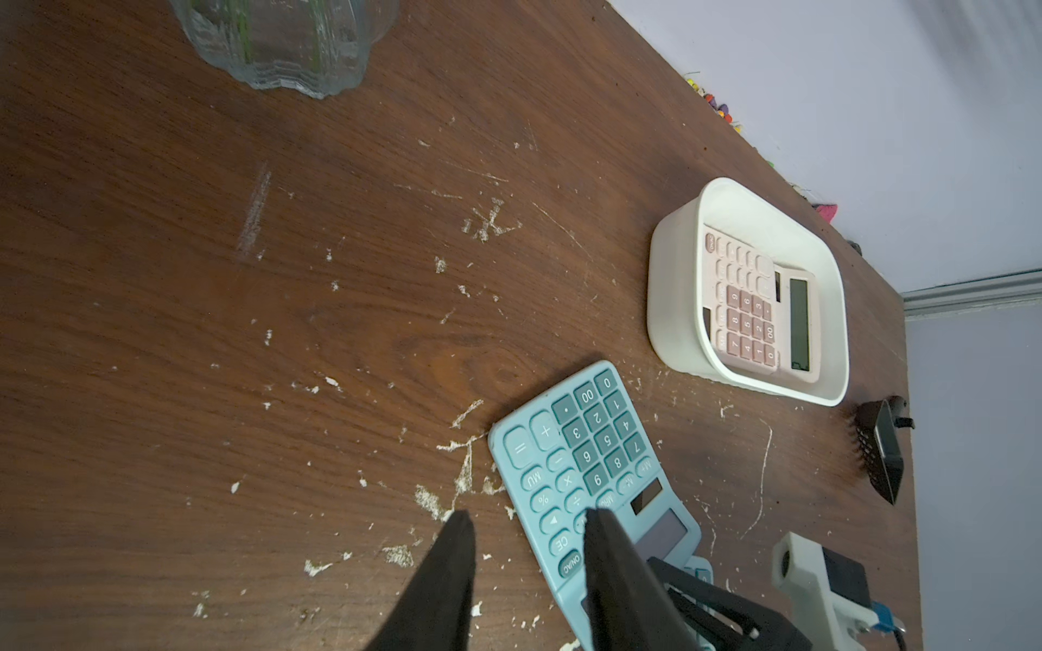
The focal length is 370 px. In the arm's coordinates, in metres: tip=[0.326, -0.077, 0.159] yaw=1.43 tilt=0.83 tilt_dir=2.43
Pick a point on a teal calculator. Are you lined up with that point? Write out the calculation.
Teal calculator: pixel (573, 455)
Where the gripper would land if lowered straight down: (399, 456)
Gap right in the picture ~ 0.112 m
Gap up in the picture ~ -0.004 m
Picture right, in the arm's axes = (cos(yaw), sin(yaw)) = (cos(1.43), sin(1.43)) = (0.140, 0.990)
Picture up, in the arm's axes = (-sin(yaw), cos(yaw)) = (-0.990, 0.140)
Move = gap right * picture right + gap up * picture up = 0.112 * (0.140, 0.990) + (-0.004) * (-0.990, 0.140) = (0.020, 0.110) m
Goal = tip + move = (0.326, -0.077) + (0.020, 0.110) = (0.346, 0.033) m
Distance to move = sqrt(0.020**2 + 0.110**2) = 0.112 m
Lined up (within 0.02 m)? 0.112 >= 0.02, so no
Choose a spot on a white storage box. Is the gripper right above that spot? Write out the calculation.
White storage box: pixel (725, 209)
Where the gripper would land if lowered straight down: (399, 456)
Gap right in the picture ~ 0.271 m
Gap up in the picture ~ 0.195 m
Picture right, in the arm's axes = (cos(yaw), sin(yaw)) = (cos(1.43), sin(1.43)) = (0.140, 0.990)
Picture up, in the arm's axes = (-sin(yaw), cos(yaw)) = (-0.990, 0.140)
Move = gap right * picture right + gap up * picture up = 0.271 * (0.140, 0.990) + 0.195 * (-0.990, 0.140) = (-0.155, 0.296) m
Goal = tip + move = (0.326, -0.077) + (-0.155, 0.296) = (0.171, 0.219) m
Distance to move = sqrt((-0.155)**2 + 0.296**2) = 0.334 m
Lined up (within 0.02 m)? 0.334 >= 0.02, so no
